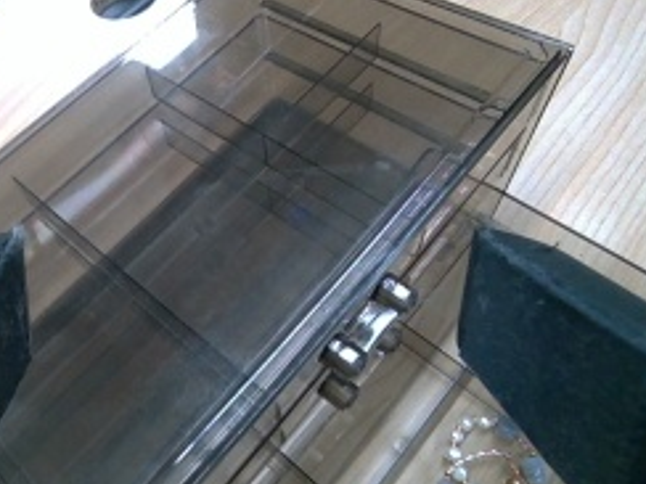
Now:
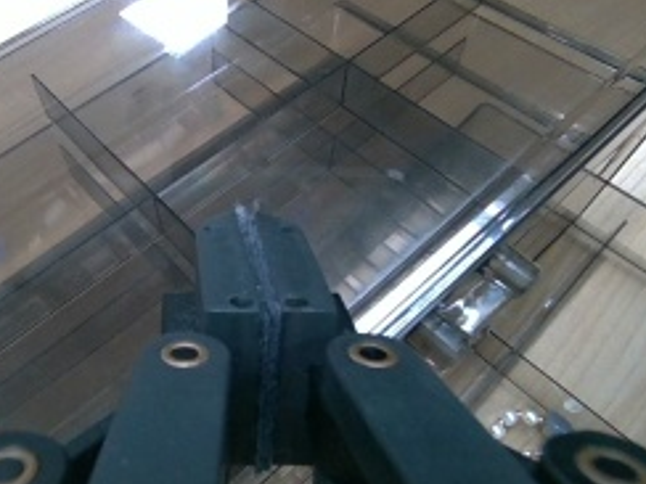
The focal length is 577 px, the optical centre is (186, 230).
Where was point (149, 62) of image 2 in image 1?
[106, 146]
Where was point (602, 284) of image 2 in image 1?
hidden
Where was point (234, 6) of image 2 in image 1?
[167, 91]
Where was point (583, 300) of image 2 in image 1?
hidden
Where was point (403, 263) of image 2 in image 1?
[307, 307]
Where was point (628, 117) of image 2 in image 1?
[472, 165]
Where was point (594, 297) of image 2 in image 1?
hidden
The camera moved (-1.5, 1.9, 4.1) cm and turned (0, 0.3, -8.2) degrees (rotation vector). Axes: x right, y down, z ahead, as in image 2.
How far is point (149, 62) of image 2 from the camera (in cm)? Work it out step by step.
In image 1: (106, 146)
Lens distortion: small
Without the rotation = (106, 146) rotated by (0, -0.3, 8.2) degrees = (116, 135)
Disparity in y = 135 - 62 = 73 px
Pixels from centre = 135 - 230 = -95 px
Depth = (focal length * move down - pixels from centre * move ahead) / disparity = (577 * 1.9 - (-95) * 4.1) / 73 = (1096.3 - (-389.5)) / 73 = 1485.8 / 73 = 20.4 cm
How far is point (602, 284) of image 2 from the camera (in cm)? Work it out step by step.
In image 1: hidden, so can't triangulate
Depth by eye ~ 21.8 cm
